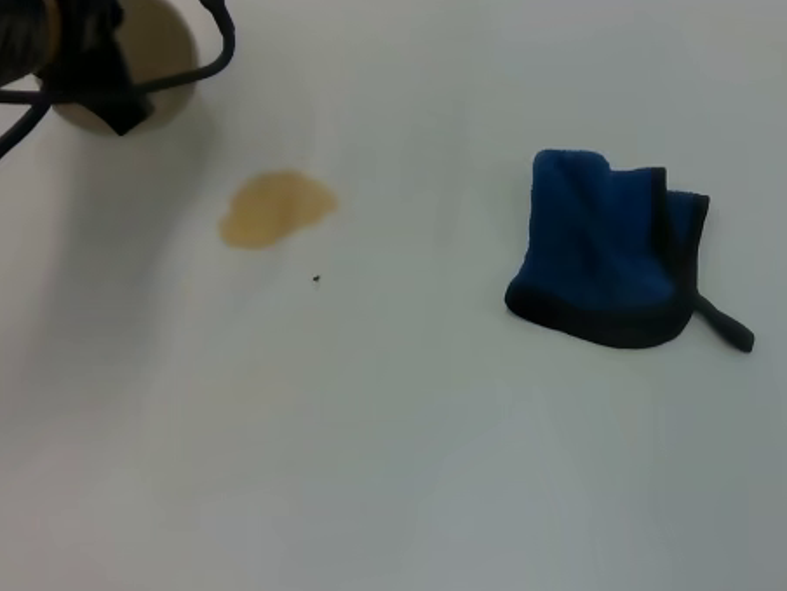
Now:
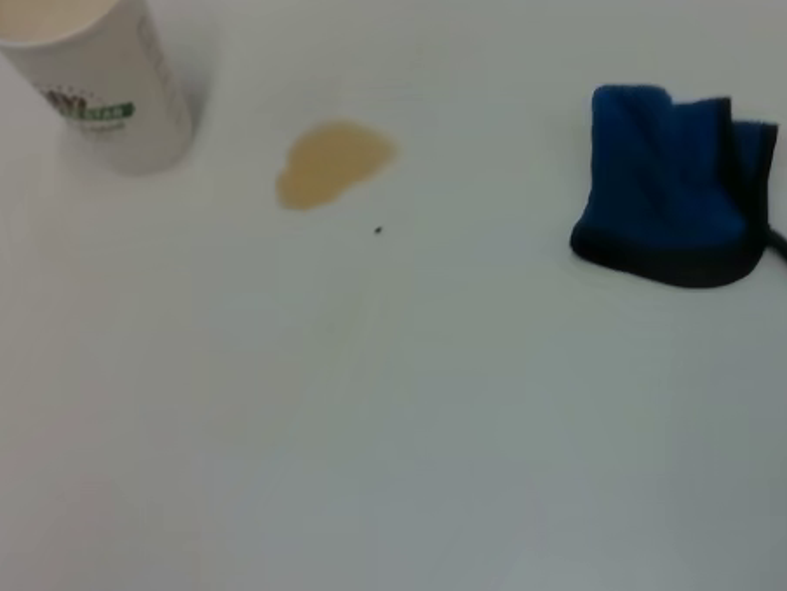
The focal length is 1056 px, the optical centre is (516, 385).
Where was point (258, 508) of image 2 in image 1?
[177, 546]
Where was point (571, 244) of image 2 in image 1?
[506, 301]
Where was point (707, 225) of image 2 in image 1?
[638, 288]
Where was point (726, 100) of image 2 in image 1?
[662, 170]
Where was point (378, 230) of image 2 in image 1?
[317, 279]
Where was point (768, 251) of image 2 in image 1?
[695, 317]
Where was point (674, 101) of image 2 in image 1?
[612, 168]
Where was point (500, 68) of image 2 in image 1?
[446, 129]
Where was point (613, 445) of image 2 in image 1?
[539, 496]
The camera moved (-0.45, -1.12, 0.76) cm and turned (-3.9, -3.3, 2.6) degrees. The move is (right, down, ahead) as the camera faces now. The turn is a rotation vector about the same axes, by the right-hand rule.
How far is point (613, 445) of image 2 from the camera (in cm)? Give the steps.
Same point in image 1: (539, 496)
Lens distortion: small
With the camera's turn undone = (539, 496) rotated by (3.9, 3.3, -2.6) degrees = (603, 421)
Parallax in y = 421 - 445 = -24 px
Pixels from centre = 421 - 385 = 36 px
Depth = (focal length * move down - pixels from centre * move ahead) / parallax = (1056 * (-1.12) - 36 * 0.76) / (-24) = (-1182.72 - 27.36) / (-24) = -1210.08 / (-24) = 50.4 cm
